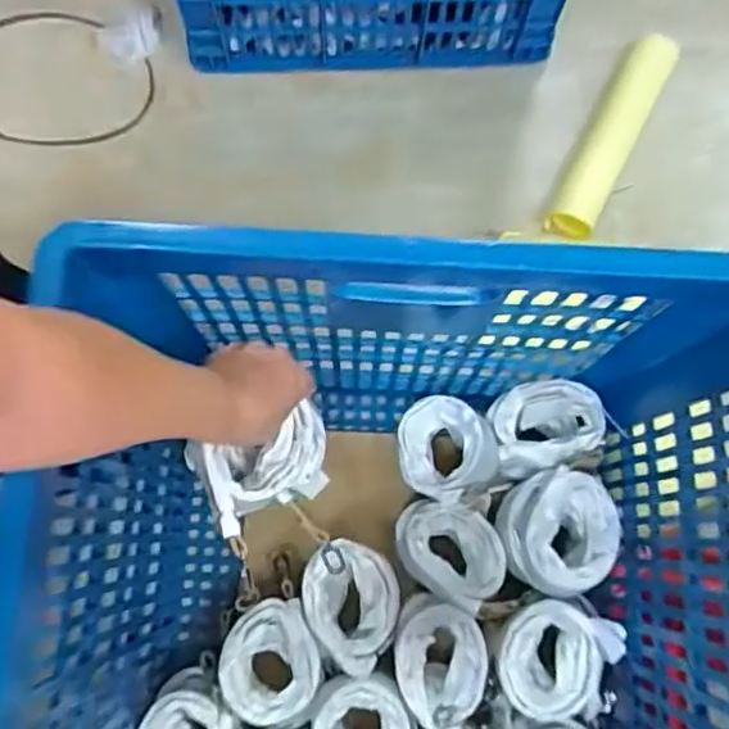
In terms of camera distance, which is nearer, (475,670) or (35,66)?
(475,670)

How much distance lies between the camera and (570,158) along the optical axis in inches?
36.32

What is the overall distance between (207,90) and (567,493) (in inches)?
25.72

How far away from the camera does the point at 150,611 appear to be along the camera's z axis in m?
0.680

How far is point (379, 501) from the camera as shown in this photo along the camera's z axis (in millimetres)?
811

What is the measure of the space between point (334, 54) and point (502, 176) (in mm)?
263

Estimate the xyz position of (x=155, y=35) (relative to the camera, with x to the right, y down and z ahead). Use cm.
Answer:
(-26.1, -41.2, 92.0)

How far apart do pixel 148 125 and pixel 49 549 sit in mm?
643

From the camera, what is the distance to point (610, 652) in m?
0.660

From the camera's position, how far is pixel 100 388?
0.347 m

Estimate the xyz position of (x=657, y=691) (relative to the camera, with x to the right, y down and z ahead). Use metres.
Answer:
(0.242, 0.269, 0.606)

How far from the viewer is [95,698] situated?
0.549 meters

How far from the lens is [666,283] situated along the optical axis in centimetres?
46.1

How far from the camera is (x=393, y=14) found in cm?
84.7

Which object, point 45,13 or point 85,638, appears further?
point 45,13

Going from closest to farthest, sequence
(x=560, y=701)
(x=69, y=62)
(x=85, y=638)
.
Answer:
1. (x=85, y=638)
2. (x=560, y=701)
3. (x=69, y=62)

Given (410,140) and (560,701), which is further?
(410,140)

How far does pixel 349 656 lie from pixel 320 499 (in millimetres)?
190

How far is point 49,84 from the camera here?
0.918 m

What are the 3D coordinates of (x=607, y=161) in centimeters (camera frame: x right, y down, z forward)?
(29.7, -24.8, 89.7)

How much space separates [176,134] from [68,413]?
2.238 ft

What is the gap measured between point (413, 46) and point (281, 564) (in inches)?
25.05

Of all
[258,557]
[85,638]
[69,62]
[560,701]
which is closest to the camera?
[85,638]
